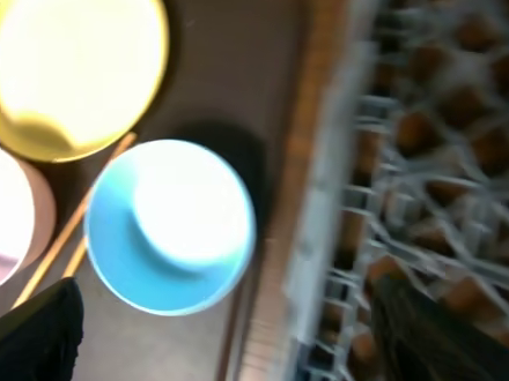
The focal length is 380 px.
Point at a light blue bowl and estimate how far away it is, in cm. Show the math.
Location: (170, 288)
Edges: (147, 310), (194, 144)
Size in the image = sqrt((194 - 147)**2 + (310 - 144)**2) = 173 px
Real size ~ 12.0 cm
Distance = focal length * real size / size in the image = 380 * 12.0 / 173 = 26.4 cm
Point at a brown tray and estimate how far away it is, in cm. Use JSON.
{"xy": [237, 16], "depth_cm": 30.3}
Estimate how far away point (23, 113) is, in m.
0.331
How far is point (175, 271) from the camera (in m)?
0.294
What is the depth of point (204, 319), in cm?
29.3
